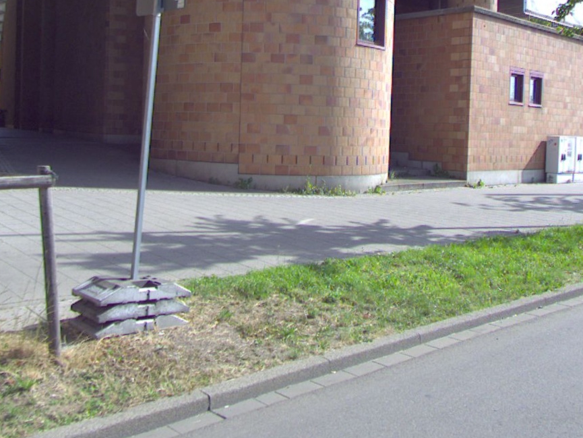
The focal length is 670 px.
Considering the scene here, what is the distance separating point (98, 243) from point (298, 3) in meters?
7.91

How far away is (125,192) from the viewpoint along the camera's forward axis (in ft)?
37.2

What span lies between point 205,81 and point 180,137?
1.28 meters

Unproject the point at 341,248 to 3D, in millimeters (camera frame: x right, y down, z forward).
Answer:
(573, 316, 8022)

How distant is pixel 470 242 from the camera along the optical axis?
8803 millimetres

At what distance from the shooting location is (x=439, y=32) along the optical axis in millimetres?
17983

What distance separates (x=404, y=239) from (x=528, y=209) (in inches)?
201

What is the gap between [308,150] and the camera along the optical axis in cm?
1378

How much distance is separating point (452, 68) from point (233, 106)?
23.3 feet

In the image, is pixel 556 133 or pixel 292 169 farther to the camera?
pixel 556 133

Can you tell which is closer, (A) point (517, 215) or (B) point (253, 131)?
(A) point (517, 215)

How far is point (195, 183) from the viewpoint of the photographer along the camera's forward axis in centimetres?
1324

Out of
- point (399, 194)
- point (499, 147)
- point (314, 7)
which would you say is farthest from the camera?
point (499, 147)

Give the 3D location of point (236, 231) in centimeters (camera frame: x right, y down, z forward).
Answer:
(-70, 15, 851)

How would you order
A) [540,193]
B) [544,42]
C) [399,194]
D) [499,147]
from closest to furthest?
[399,194]
[540,193]
[499,147]
[544,42]

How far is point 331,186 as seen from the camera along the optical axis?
14069 millimetres

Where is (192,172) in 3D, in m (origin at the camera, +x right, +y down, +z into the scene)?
(-2.10, -0.94, 13.99)

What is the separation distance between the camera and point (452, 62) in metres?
17.8

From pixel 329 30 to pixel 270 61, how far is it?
1409 mm

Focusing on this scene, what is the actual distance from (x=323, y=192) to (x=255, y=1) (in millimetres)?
4017

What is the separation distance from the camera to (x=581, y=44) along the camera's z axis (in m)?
21.9

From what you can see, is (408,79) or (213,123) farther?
(408,79)

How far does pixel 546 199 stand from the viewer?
49.5ft
